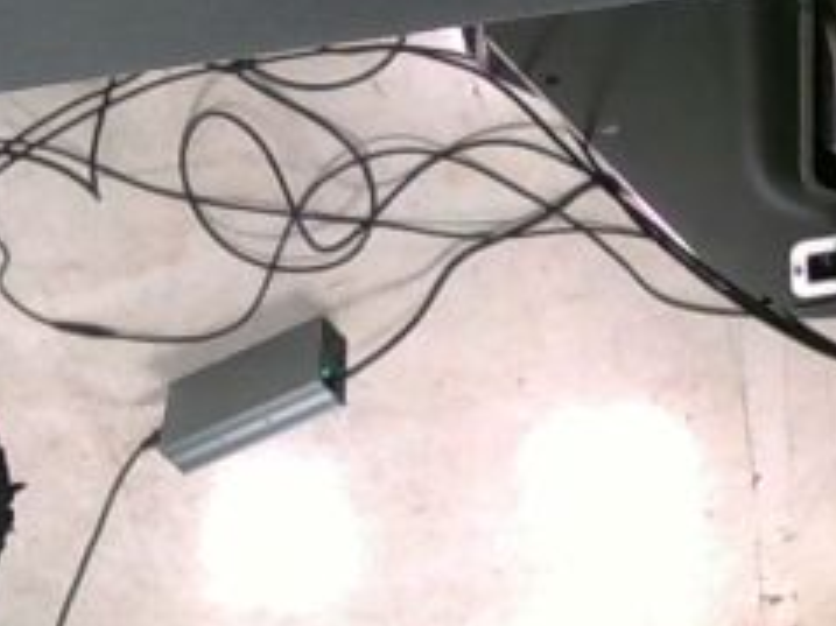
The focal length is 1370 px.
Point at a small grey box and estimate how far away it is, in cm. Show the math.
Location: (253, 400)
Endpoints: (156, 438), (346, 351)
Span in pixels = √((346 − 156)² + (438 − 351)²) = 209 px
Physical span ≈ 22.1 cm
Depth = focal length × physical span / span in pixels = 1370 × 22.1 / 209 = 144.9 cm
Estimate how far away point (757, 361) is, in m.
1.511
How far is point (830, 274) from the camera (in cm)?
101.1
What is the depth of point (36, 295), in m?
1.395
